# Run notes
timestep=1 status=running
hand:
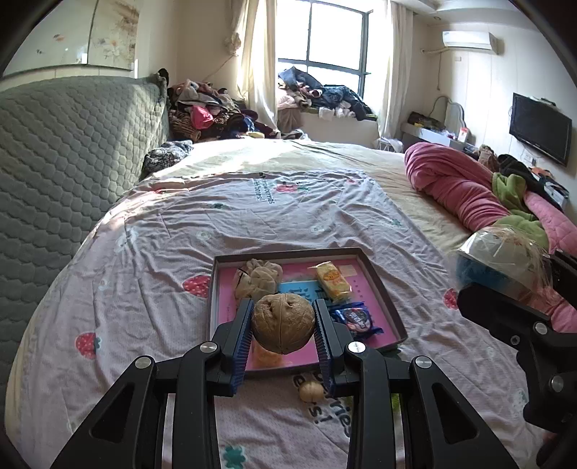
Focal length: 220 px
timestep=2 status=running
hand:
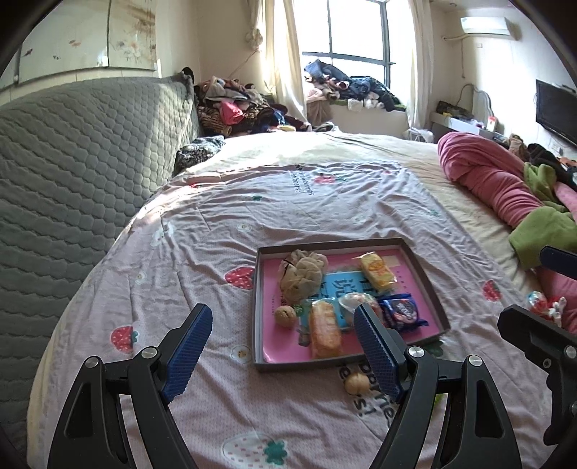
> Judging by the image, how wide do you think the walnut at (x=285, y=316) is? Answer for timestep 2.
33 millimeters
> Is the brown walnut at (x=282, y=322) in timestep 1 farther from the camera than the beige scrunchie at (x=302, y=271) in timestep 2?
no
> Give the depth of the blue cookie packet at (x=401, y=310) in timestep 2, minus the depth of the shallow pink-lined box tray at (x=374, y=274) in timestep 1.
-107 millimeters
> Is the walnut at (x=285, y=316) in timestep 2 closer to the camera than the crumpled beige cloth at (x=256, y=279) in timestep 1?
yes
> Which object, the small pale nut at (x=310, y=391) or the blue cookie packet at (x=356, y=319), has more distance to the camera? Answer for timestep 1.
the blue cookie packet
